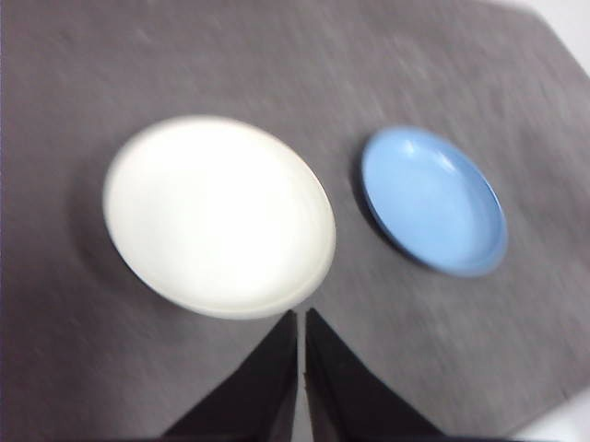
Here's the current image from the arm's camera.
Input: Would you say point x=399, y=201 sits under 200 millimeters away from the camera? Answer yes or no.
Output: No.
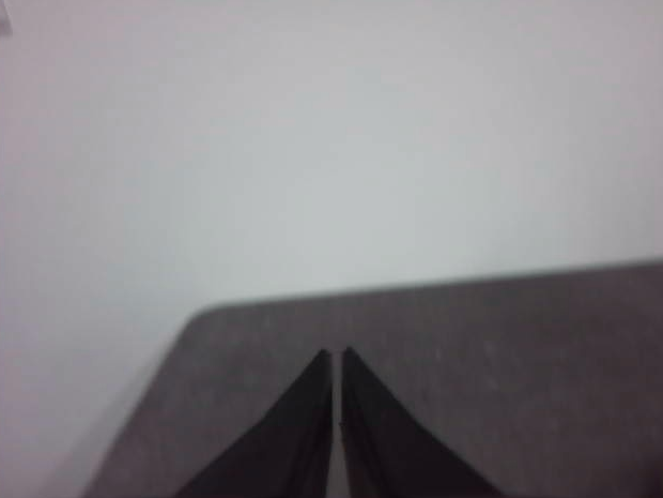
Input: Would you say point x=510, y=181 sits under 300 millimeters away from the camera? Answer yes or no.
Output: No.
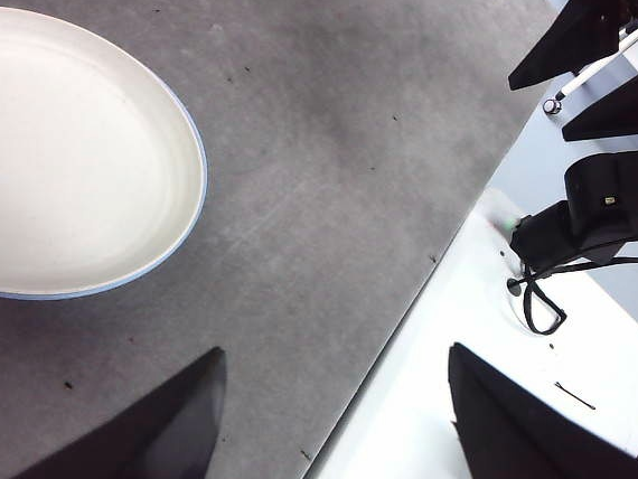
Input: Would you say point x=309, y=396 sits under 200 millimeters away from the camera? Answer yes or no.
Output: No.
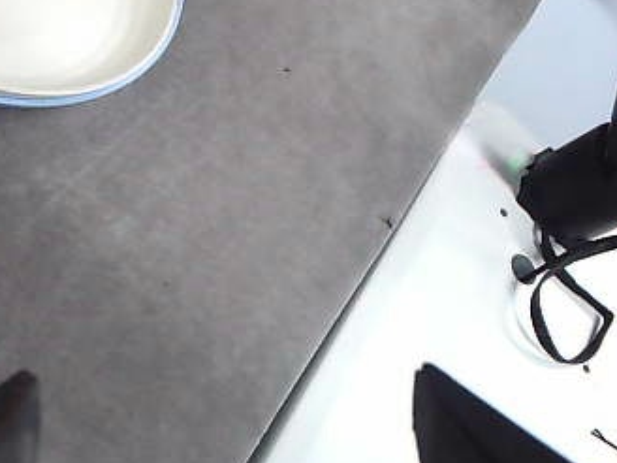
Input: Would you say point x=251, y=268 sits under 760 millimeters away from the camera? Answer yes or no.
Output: Yes.
